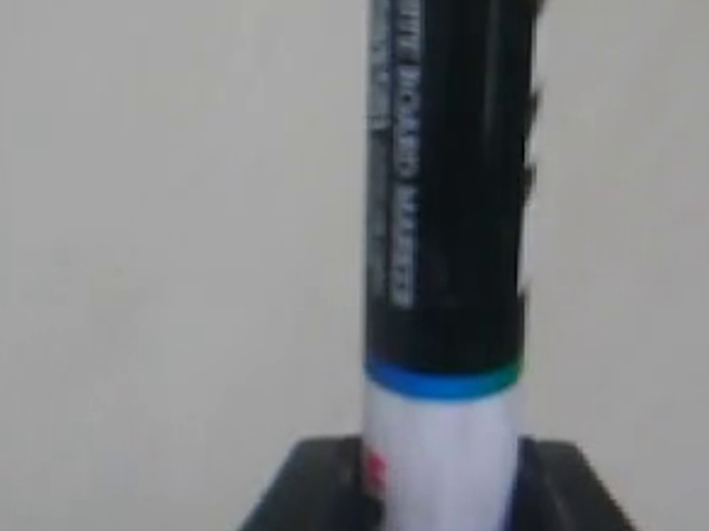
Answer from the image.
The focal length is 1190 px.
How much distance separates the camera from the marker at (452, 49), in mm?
85 millimetres from the camera.
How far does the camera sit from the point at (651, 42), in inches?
Approximately 9.8 inches.
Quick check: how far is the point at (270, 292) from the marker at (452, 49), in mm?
Around 246 millimetres, point to point.
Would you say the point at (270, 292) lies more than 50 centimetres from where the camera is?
No.
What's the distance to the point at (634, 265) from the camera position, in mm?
285 millimetres, roughly.
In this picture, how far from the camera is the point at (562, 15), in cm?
25.0 centimetres, roughly.
